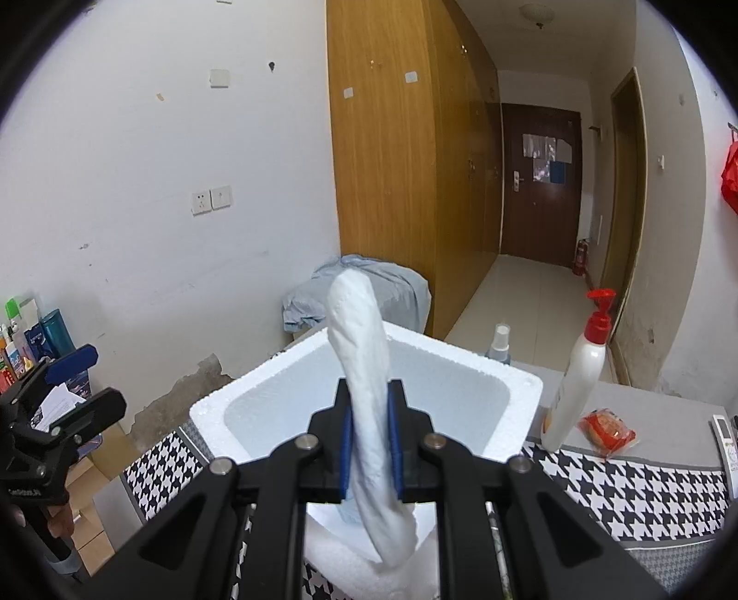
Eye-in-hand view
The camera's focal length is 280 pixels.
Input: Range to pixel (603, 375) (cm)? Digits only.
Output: 127.4
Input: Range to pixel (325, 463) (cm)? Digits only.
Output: 6.9
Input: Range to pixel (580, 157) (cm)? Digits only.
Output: 227.3
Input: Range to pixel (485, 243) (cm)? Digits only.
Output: 246.0
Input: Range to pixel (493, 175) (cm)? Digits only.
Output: 241.5
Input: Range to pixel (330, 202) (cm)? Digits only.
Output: 145.4
